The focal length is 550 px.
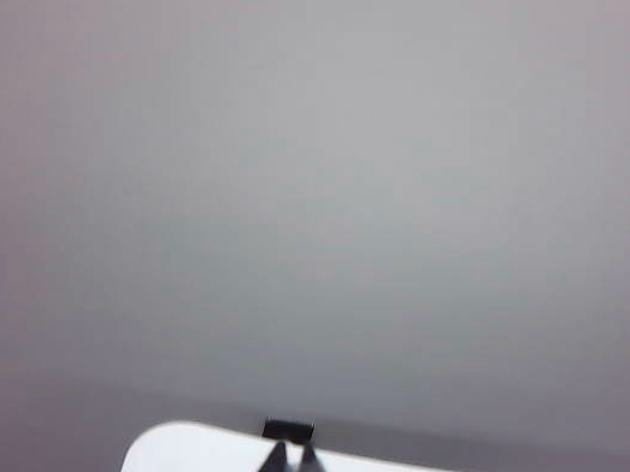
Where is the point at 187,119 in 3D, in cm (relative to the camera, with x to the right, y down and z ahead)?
(-17.1, -15.6, 75.0)

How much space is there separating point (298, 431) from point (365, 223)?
1.352ft

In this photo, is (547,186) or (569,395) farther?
(569,395)

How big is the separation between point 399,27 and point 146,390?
2.271ft

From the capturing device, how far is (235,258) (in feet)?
2.73

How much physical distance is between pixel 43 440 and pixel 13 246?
368 mm

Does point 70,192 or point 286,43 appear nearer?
point 286,43

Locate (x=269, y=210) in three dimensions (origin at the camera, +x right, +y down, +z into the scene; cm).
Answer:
(-6.7, -3.8, 80.4)

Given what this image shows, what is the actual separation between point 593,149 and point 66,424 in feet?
3.12

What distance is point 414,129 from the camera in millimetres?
763

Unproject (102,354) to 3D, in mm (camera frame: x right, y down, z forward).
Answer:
(-338, 190, 895)

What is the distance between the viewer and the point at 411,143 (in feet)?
2.53

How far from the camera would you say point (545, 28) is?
716mm

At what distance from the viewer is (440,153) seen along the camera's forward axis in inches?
30.63

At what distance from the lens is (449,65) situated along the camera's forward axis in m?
0.73

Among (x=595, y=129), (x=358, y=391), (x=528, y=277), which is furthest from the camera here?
(x=358, y=391)

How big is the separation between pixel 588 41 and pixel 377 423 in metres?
0.69

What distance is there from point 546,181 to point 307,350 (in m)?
0.46

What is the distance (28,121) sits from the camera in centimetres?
74.5

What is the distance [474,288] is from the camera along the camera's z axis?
868 mm

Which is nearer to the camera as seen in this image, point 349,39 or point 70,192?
point 349,39

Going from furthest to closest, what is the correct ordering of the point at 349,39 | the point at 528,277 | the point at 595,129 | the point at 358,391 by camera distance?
the point at 358,391 > the point at 528,277 > the point at 595,129 > the point at 349,39

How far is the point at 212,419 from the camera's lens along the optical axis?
3.143 feet
